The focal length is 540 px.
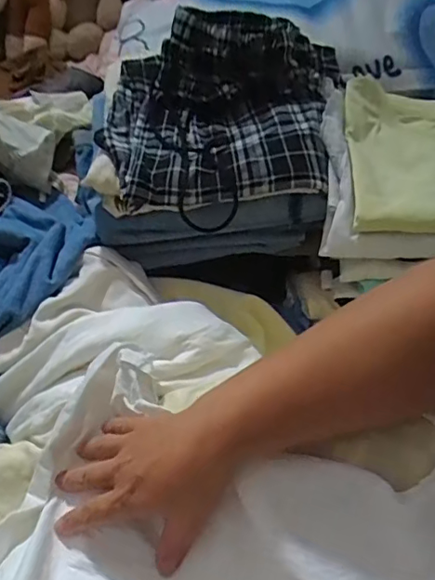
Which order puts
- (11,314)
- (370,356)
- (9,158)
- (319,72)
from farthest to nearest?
(9,158), (319,72), (11,314), (370,356)

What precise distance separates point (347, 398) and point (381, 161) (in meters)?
0.32

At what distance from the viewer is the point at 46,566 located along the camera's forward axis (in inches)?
15.24

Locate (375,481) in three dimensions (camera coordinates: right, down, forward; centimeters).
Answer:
(10.1, 12.2, 34.0)

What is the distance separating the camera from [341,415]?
1.117 feet

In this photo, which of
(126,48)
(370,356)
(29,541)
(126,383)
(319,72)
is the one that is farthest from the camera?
(126,48)

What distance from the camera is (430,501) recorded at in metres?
0.32

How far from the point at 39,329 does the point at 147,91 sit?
289mm

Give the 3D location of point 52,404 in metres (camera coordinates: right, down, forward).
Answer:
(-0.149, 0.103, 0.480)

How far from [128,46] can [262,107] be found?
1.117ft

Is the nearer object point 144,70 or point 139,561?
point 139,561

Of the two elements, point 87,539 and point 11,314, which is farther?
point 11,314

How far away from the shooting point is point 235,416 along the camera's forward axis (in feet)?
1.12

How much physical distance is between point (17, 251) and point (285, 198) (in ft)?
0.99

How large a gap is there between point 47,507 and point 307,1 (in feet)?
2.53

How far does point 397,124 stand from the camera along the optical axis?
0.62m

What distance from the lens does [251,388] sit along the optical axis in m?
0.34

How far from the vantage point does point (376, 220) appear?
51.9 cm

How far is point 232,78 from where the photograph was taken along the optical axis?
1.892 ft

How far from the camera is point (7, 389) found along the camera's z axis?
51.6cm

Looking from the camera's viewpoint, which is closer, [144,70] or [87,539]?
[87,539]

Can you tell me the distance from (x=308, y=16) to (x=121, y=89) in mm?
383

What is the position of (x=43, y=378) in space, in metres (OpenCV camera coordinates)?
(-0.165, 0.084, 0.506)
